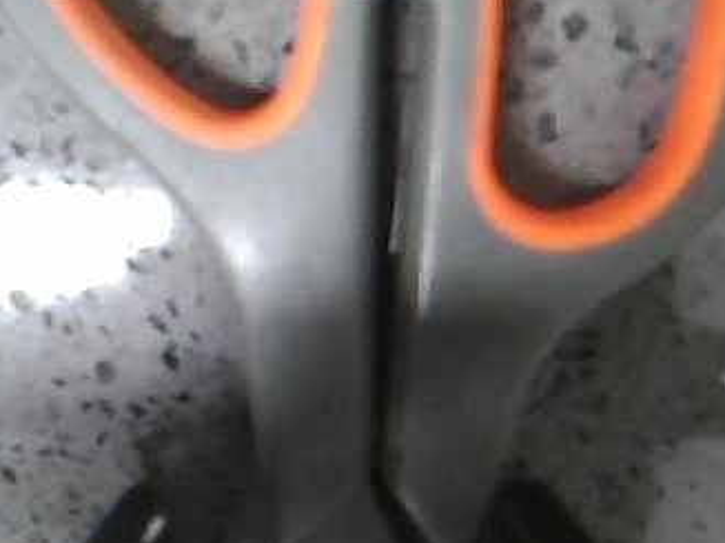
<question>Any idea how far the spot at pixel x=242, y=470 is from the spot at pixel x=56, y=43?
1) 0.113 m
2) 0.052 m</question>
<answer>2) 0.052 m</answer>
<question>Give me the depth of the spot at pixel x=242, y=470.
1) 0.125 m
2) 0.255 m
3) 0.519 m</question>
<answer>1) 0.125 m</answer>
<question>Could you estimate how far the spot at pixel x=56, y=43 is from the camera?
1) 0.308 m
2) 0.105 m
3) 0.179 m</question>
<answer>2) 0.105 m</answer>
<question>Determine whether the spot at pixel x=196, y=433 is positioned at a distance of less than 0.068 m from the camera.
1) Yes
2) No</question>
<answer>2) No</answer>
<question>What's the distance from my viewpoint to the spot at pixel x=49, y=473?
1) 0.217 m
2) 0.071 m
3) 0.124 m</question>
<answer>3) 0.124 m</answer>
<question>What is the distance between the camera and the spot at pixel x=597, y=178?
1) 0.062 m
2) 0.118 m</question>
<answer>2) 0.118 m</answer>
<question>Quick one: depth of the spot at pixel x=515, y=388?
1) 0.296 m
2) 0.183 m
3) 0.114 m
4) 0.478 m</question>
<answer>3) 0.114 m</answer>
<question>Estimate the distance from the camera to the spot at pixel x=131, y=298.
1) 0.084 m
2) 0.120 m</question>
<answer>2) 0.120 m</answer>
